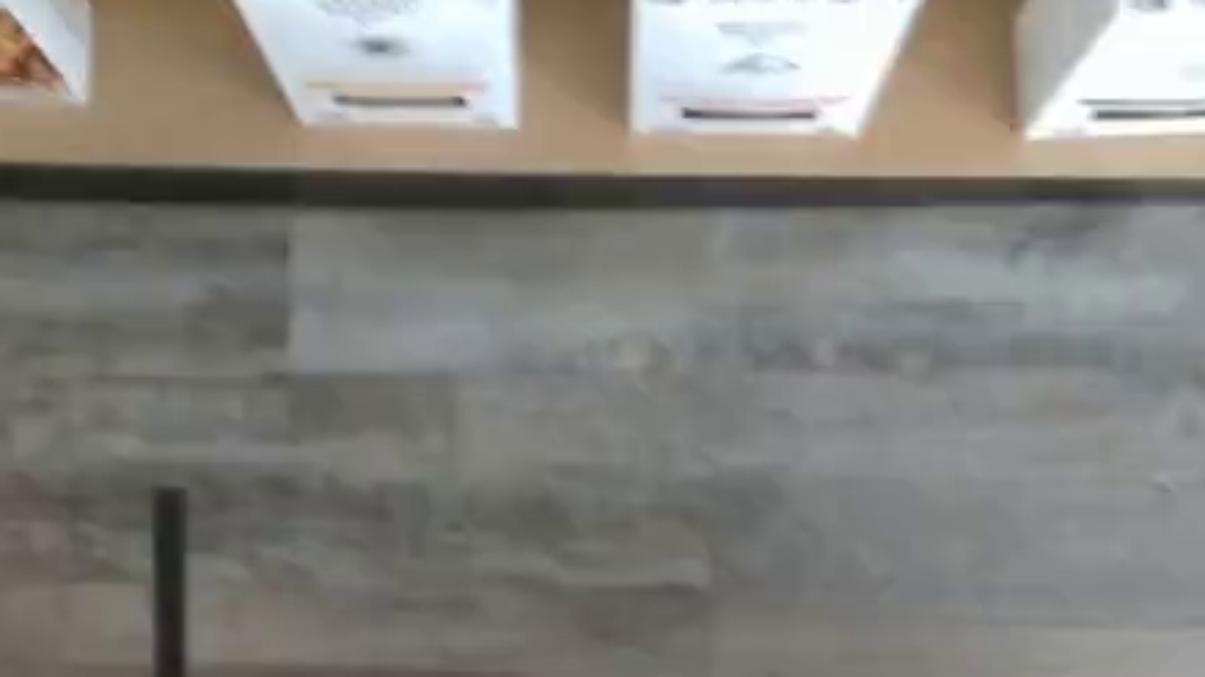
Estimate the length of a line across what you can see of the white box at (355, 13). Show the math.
Physical size ≈ 12.4 cm
Edge pixels: (243, 13), (515, 13)
Size in the image = 515 − 243 = 272 px
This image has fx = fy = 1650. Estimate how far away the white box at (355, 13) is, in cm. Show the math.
Depth = focal length × physical size / size in the image = 1650 × 12.4 / 272 = 75.2 cm
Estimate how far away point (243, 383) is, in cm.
97.7
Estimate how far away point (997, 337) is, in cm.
94.0
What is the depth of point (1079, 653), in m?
0.92
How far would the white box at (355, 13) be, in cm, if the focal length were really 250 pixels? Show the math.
Depth = focal length × physical size / size in the image = 250 × 12.4 / 272 = 11.4 cm
